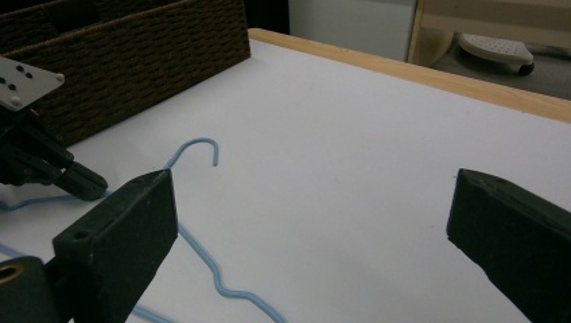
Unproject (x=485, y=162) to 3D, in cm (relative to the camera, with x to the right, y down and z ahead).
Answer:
(20.0, 0.0, 28.8)

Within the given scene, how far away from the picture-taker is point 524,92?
38.5 centimetres

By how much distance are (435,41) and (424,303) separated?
5.258 feet

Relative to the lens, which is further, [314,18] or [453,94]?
[314,18]

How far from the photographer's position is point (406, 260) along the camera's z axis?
221 millimetres

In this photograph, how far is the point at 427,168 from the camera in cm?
28.8

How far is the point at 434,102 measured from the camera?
37.1cm

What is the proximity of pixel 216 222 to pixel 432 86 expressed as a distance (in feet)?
1.158

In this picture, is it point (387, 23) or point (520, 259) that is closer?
point (520, 259)

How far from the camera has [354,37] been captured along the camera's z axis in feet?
4.823

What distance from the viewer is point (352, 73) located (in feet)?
1.474

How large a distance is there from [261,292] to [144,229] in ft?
0.528

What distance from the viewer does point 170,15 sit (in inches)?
15.81

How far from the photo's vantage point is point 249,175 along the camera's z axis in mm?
307

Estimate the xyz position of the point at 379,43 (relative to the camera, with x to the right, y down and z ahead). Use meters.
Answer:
(0.460, -0.576, 1.412)

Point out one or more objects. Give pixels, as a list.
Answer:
- hanger (201, 252)

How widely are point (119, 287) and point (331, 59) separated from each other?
1.591 ft

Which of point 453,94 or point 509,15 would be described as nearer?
point 453,94
